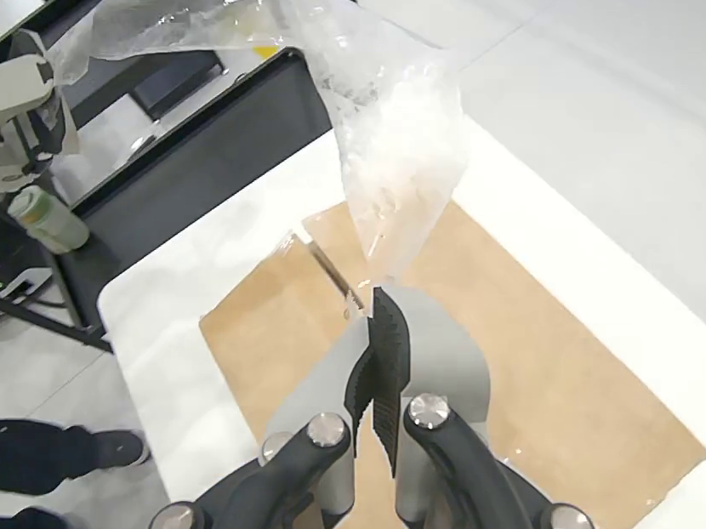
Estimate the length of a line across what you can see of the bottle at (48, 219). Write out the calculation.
Actual size ≈ 8.8 cm
Endpoints: (33, 236), (64, 204)
Size in pixels = √((64 - 33)² + (236 - 204)²) = 45 px
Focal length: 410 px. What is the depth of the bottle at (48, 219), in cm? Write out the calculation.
Distance = focal length × actual size / size in pixels = 410 × 8.8 / 45 = 80.2 cm
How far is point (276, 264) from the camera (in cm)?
33.3
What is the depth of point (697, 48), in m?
1.253
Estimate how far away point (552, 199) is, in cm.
50.3
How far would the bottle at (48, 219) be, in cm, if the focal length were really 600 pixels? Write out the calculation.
Distance = focal length × actual size / size in pixels = 600 × 8.8 / 45 = 117.3 cm
